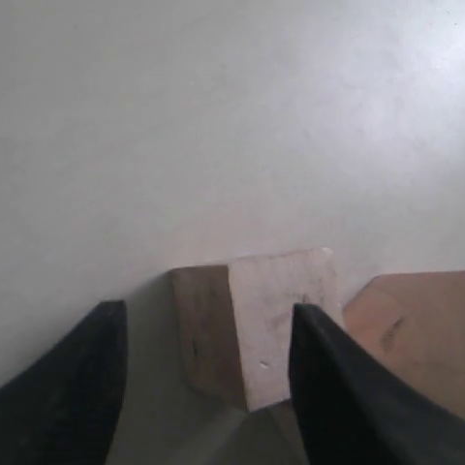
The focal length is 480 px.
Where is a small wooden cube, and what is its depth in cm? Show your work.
Position in the image: (233, 304)
Endpoints: (251, 257), (272, 404)
Size in the image = √((272 - 251)² + (404 - 257)²) = 148 px
Real size ≈ 3.9 cm
Distance from the camera = focal length × real size / size in the image = 480 × 3.9 / 148 = 12.6 cm
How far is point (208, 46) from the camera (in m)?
0.187
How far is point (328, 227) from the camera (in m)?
0.203
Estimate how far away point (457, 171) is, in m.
0.251
